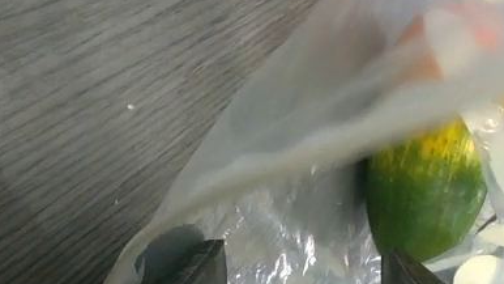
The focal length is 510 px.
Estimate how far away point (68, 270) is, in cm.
10.7
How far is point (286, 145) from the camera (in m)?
0.171
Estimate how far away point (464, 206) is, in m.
0.218
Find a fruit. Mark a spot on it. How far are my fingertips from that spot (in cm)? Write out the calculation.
Where the fingertips would meet: at (300, 253), depth ≈ 14.9 cm
Fruit: at (426, 182), depth ≈ 21.1 cm
Ahead = object depth − fingertip depth = 21.1 − 14.9 = 6.2 cm
Right of the fingertips ≈ 5.1 cm
Down from the fingertips ≈ -2.2 cm
Straight-line distance = √(ahead² + right² + down²) = √(6.2² + 5.1² + (-2.2)²) = 8.3 cm
